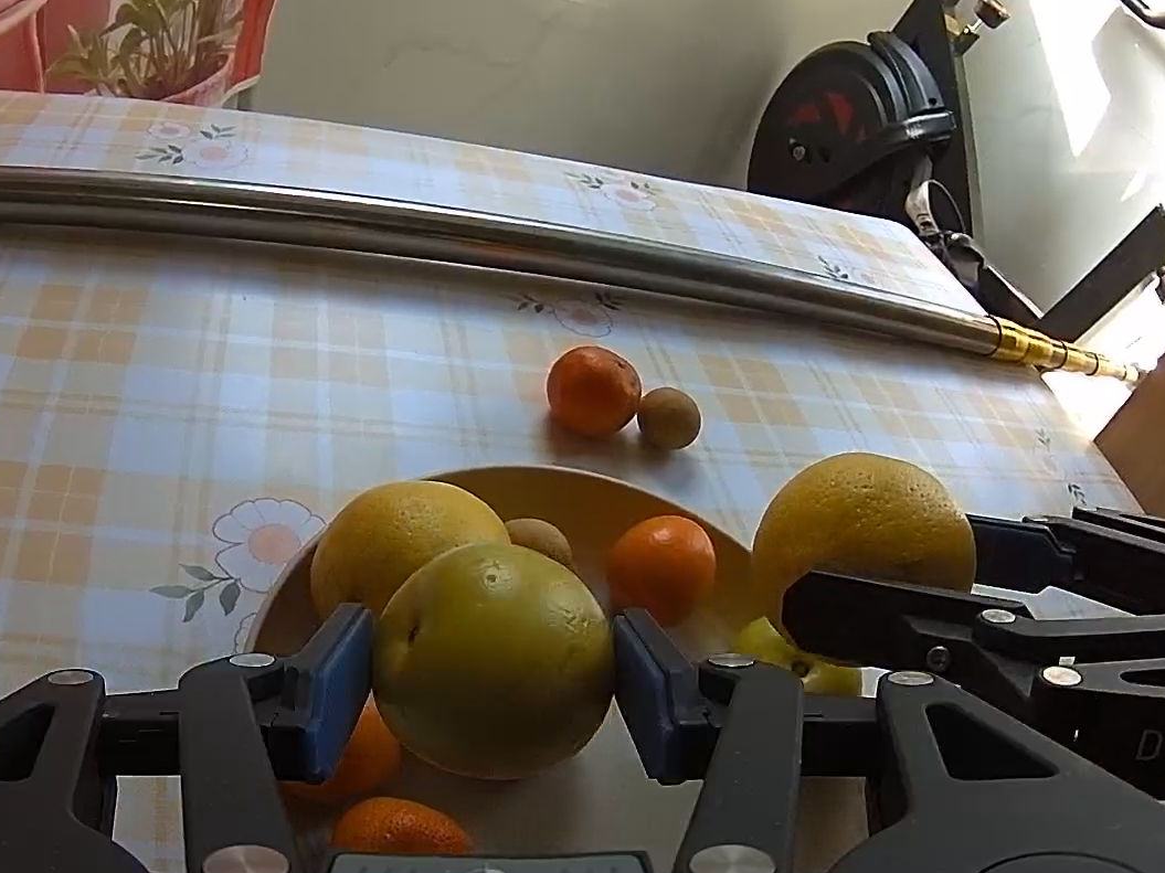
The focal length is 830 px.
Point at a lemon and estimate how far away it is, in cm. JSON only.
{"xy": [390, 531], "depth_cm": 20.5}
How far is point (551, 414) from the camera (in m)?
0.346
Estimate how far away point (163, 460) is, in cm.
27.2
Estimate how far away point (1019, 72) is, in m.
1.135
